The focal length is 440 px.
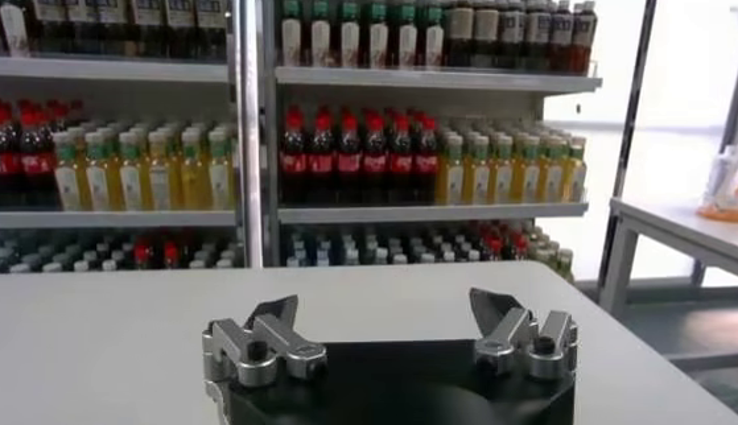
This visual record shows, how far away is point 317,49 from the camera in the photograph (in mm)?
1097

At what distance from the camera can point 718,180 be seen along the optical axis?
3.061 ft

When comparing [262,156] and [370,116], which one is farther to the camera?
[370,116]

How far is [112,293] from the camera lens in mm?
548

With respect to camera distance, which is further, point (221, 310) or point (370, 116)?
point (370, 116)

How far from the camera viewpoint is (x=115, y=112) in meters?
1.34

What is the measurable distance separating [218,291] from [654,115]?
6.602ft

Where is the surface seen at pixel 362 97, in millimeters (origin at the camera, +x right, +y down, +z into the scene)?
(-22, -375, 1418)

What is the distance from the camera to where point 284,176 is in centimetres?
113.7

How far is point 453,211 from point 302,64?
555 mm

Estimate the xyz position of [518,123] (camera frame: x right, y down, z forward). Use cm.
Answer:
(49.6, -29.6, 144.4)

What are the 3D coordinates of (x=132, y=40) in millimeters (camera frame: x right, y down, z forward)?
(-570, -415, 1053)

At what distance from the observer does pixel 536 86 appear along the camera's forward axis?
1162 millimetres

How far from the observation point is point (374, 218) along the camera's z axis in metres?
1.17

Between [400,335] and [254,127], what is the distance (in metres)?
0.66

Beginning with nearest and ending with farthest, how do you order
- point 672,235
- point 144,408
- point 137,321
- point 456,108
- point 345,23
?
point 144,408
point 137,321
point 672,235
point 345,23
point 456,108

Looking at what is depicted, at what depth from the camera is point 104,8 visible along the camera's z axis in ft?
3.33

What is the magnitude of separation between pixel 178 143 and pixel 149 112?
29.6 centimetres

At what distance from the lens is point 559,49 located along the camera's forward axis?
117.5cm

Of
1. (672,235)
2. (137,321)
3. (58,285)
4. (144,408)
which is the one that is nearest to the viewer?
(144,408)

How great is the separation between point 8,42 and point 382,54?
2.852 feet

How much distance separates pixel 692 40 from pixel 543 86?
3.787ft
